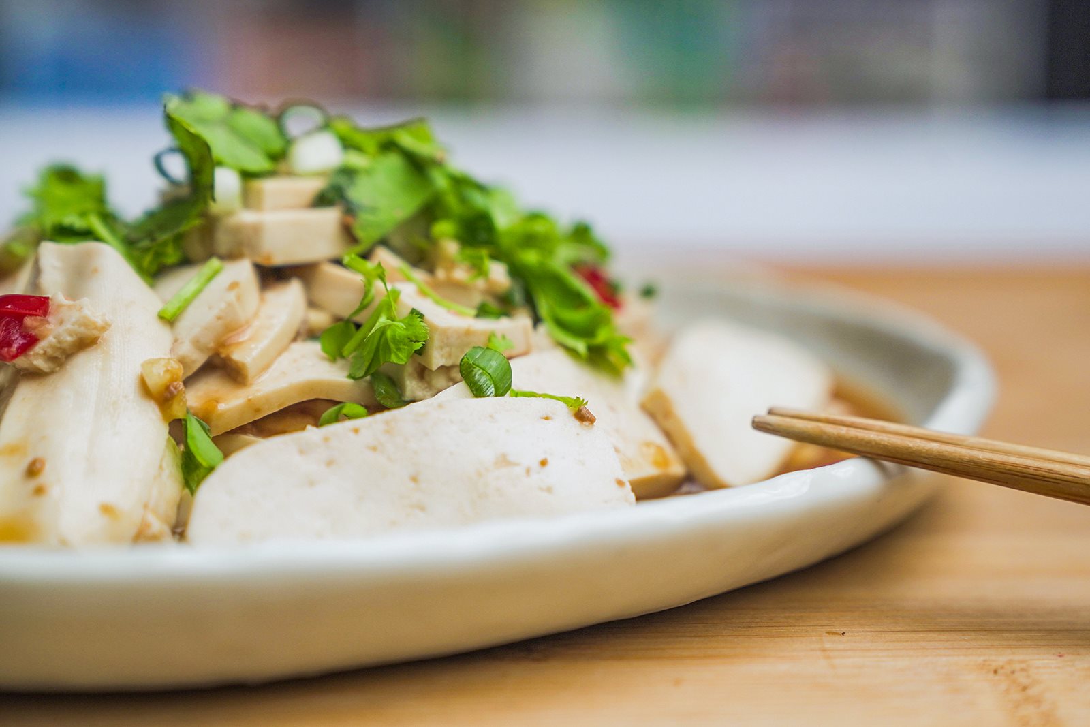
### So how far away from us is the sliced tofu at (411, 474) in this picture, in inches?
8.5 inches.

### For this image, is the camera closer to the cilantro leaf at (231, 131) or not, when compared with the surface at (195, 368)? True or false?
false

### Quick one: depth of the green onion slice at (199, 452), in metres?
It's 0.227 metres away.

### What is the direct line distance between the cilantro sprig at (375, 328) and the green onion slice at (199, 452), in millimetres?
I'd say 37 millimetres.

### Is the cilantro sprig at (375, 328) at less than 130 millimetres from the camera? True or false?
false

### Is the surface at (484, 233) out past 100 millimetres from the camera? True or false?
true

